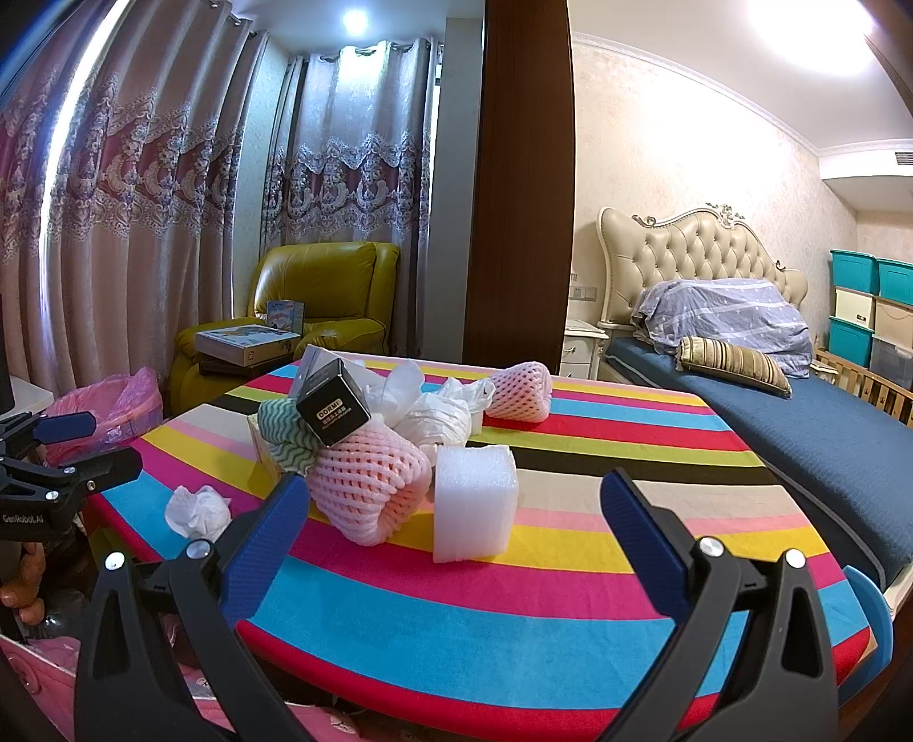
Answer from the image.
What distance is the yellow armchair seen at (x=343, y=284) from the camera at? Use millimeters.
It's 1618 mm away.
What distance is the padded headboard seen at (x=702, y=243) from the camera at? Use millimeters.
It's 1719 mm away.
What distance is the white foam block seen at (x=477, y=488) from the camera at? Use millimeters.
It's 204 mm away.
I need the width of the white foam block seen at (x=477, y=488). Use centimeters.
About 5.1 cm across.
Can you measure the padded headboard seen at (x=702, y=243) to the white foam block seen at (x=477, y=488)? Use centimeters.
Straight line: 235.4 cm.
